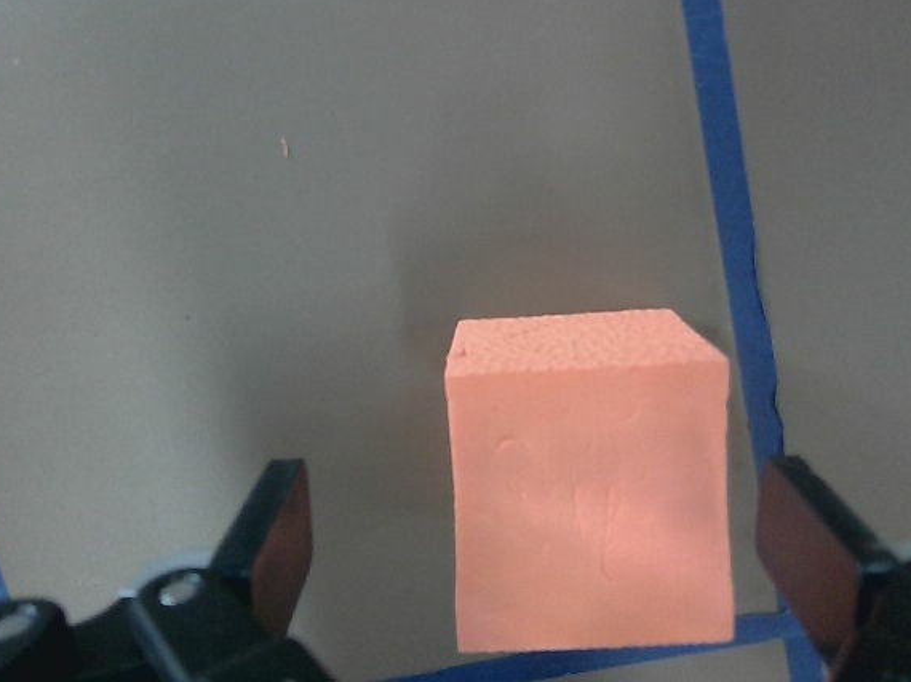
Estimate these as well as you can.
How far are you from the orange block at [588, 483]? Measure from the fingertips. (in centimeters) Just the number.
1.2
